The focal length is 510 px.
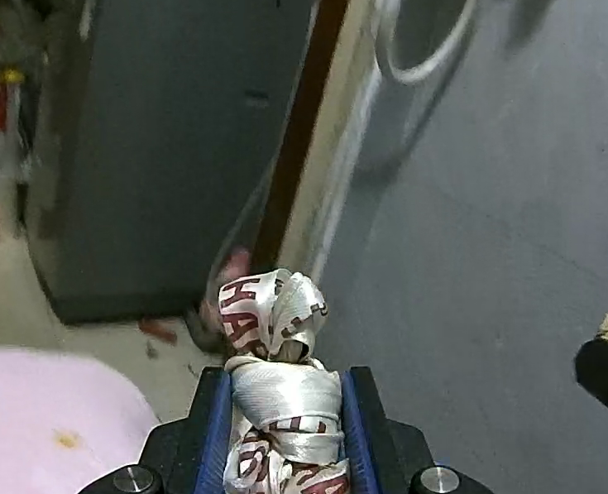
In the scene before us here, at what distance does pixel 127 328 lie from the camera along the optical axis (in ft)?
3.894

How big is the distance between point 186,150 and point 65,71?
0.348 metres

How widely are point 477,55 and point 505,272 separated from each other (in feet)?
1.128

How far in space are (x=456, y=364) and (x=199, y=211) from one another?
68.3cm

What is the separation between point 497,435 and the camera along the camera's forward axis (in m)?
0.686

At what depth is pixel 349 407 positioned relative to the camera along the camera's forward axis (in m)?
0.106

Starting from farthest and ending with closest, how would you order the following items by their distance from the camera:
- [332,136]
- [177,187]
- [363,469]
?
[177,187]
[332,136]
[363,469]

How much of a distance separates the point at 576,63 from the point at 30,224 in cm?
139.5

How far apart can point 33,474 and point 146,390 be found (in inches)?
34.18

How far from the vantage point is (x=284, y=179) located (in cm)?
91.6

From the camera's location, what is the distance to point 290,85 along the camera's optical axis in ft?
3.846

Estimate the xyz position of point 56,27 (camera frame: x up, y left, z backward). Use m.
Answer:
(0.590, 0.654, -1.150)

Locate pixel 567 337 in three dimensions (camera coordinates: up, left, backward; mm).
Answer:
(-119, -355, -609)

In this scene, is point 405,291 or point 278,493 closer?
point 278,493

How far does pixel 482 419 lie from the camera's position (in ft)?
2.338

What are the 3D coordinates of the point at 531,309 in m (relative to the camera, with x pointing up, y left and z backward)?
(-0.087, -0.320, -0.659)

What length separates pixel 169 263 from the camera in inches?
46.39

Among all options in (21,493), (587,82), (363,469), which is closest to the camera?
(363,469)

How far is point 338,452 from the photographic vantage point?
0.106 m

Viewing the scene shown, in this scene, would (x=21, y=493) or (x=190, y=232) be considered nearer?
(x=21, y=493)

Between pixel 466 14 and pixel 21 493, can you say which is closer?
pixel 21 493

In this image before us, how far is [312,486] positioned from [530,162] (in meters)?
0.677

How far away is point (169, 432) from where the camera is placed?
0.095m
